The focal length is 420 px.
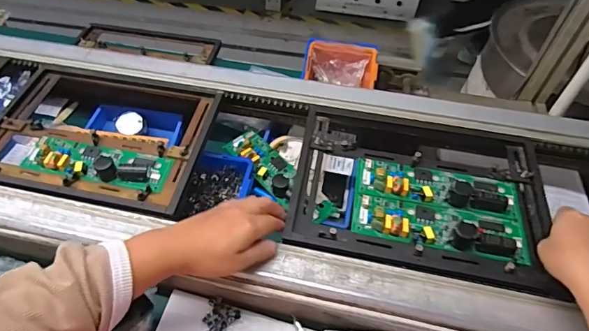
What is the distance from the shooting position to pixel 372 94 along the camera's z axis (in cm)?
64.6

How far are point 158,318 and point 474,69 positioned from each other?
3.578 ft

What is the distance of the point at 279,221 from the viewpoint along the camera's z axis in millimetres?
465

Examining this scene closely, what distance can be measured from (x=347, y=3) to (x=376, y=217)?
6.494 ft

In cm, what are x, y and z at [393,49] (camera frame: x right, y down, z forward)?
(50.8, -60.2, 220.6)

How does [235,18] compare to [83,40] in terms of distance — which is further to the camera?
[235,18]

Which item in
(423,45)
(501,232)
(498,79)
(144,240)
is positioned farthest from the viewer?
(423,45)

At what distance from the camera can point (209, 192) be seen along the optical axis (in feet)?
1.998

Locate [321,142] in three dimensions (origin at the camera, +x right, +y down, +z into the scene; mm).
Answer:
(36, -31, 572)

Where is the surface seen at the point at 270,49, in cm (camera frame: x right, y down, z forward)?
(-12.8, -61.2, 220.8)

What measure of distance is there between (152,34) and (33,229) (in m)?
0.573

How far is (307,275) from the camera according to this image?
1.450ft

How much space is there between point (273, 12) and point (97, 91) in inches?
67.68

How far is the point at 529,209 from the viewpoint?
532 millimetres

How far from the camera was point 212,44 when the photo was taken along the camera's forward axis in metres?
0.882

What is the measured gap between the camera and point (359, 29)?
7.497 feet

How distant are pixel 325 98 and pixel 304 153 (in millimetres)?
111

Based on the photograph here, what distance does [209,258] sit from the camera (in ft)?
1.295

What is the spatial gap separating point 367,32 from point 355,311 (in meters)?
2.017

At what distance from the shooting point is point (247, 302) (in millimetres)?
472

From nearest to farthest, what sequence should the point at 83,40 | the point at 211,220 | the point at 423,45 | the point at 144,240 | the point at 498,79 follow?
the point at 144,240, the point at 211,220, the point at 83,40, the point at 498,79, the point at 423,45

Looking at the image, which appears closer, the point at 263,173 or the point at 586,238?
the point at 586,238

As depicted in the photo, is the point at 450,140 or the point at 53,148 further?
the point at 450,140
